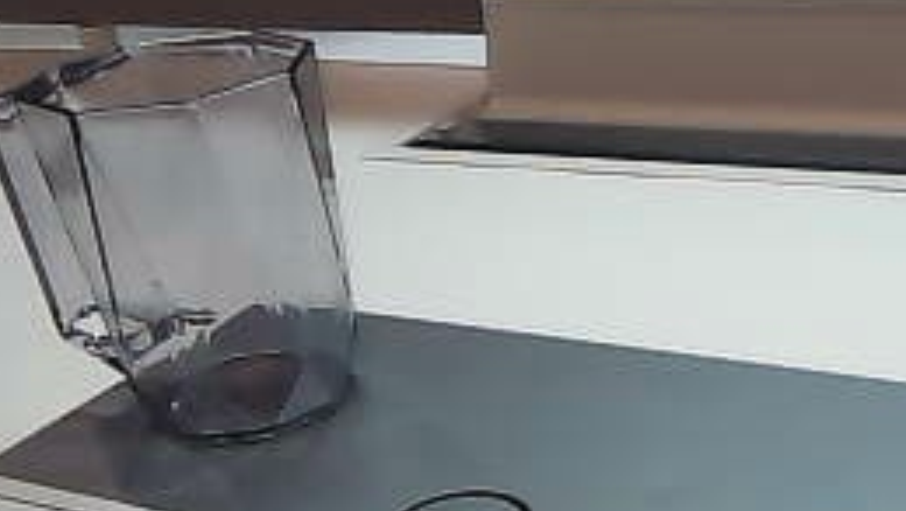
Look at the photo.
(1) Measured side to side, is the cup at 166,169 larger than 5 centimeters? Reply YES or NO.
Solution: YES
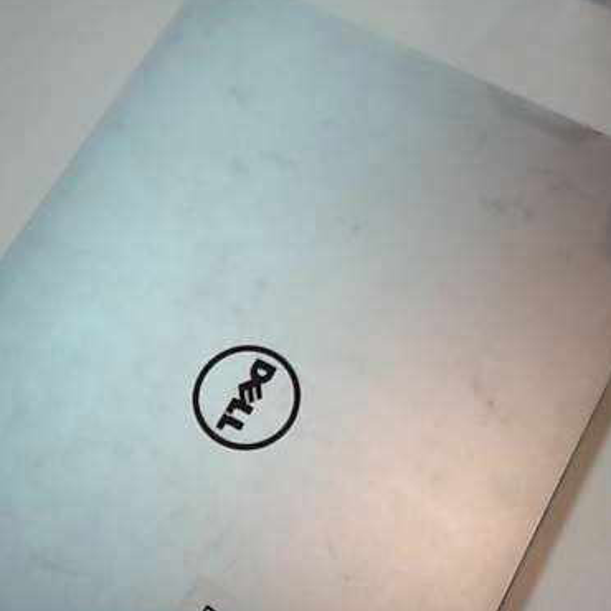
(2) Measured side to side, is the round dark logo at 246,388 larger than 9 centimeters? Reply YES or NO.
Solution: NO
